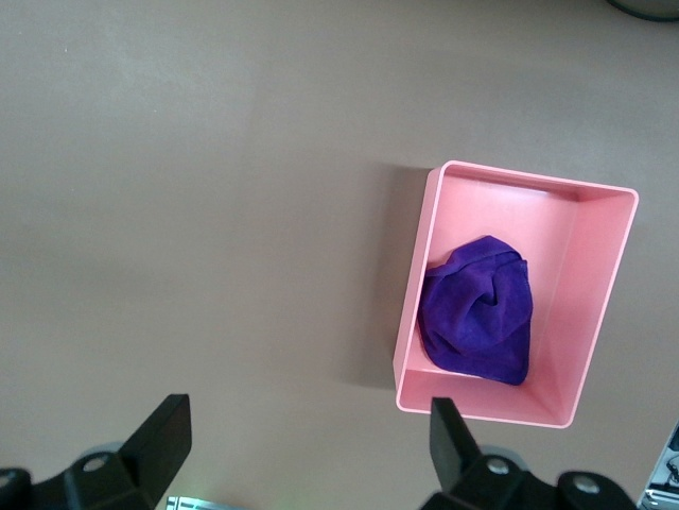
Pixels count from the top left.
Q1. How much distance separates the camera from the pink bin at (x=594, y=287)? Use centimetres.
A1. 53.6 centimetres

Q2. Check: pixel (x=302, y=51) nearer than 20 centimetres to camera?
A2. No

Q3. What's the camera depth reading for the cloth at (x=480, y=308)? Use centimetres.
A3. 56.5 centimetres

